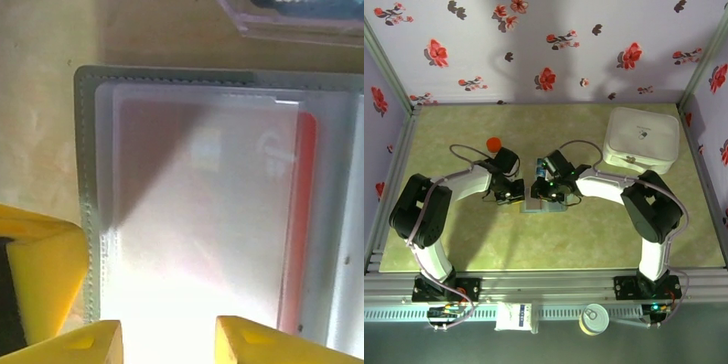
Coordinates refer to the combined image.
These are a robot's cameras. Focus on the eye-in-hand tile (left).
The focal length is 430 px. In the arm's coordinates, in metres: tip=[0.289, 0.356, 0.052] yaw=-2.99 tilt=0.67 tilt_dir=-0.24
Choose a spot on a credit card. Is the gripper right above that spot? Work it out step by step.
Credit card: at (202, 203)
Going straight down, the gripper lands at: (235, 284)
Gap right in the picture ≈ -0.010 m
Gap up in the picture ≈ 0.022 m
Picture right, in the arm's axes = (cos(yaw), sin(yaw)) = (cos(-2.99), sin(-2.99)) = (-0.989, -0.151)
Picture up, in the arm's axes = (-sin(yaw), cos(yaw)) = (0.151, -0.989)
Move = gap right · picture right + gap up · picture up = -0.010 · (-0.989, -0.151) + 0.022 · (0.151, -0.989) = (0.013, -0.020) m
New position = tip + move = (0.289, 0.356) + (0.013, -0.020) = (0.302, 0.336) m
Distance to move = √(0.013² + (-0.020)²) = 0.024 m
Lined up (within 0.02 m)? 0.024 ≥ 0.02, so no
